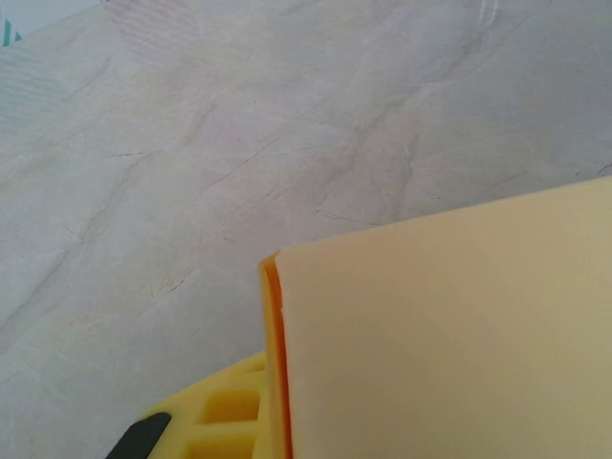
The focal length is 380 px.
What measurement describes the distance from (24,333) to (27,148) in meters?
0.155

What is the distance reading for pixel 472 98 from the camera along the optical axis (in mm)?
222

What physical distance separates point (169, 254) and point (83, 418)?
3.21 inches

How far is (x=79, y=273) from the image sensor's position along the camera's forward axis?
0.201 meters

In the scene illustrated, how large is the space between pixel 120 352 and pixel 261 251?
0.080 meters

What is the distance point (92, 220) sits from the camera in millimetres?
222

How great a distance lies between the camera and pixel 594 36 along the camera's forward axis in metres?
0.234

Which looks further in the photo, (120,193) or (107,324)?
(120,193)

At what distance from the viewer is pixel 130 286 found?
0.191 meters

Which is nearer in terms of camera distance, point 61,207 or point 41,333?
point 41,333

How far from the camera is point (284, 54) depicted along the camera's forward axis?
283mm

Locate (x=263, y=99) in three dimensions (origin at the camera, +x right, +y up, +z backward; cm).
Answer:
(-2.5, 8.9, -25.6)

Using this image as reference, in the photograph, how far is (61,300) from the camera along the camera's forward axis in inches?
7.63

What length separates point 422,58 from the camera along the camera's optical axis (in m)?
0.251

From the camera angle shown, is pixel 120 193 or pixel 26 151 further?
pixel 26 151

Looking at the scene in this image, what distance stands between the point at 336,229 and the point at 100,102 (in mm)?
224

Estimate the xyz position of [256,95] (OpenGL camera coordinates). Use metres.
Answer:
(-0.030, 0.094, -0.260)

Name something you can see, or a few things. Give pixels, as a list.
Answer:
- pale box panel [448,335]
